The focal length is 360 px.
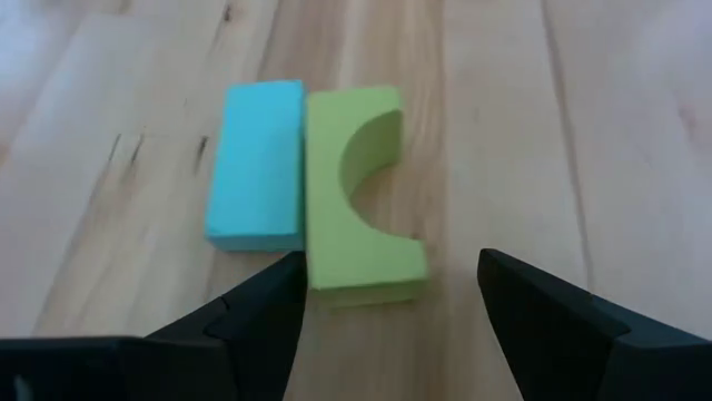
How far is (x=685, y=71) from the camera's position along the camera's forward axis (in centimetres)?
14.0

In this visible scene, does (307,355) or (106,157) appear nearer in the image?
(307,355)

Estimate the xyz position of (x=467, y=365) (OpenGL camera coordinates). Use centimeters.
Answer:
(3.1, -4.6, -10.2)

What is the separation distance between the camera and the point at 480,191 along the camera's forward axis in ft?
0.409

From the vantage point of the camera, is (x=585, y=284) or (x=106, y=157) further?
(x=106, y=157)

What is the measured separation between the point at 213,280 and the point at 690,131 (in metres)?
0.175

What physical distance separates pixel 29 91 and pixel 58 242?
0.081m

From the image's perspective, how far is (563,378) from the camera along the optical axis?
69 mm

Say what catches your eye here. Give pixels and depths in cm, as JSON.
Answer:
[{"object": "half-round notch", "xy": [358, 189], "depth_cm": 12.8}, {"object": "light blue bar", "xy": [258, 166], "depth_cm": 11.6}]

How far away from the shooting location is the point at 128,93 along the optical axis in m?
0.155

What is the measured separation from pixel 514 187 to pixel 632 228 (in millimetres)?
38

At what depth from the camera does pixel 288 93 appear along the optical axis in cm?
12.8

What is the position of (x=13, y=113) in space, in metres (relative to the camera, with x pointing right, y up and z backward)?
(-0.149, 0.039, -0.154)

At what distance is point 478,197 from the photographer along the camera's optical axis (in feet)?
0.406

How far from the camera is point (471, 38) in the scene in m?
0.155

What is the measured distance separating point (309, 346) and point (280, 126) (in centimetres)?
7.1

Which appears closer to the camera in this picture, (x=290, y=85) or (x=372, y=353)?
(x=372, y=353)

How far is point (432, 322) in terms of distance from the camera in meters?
0.108
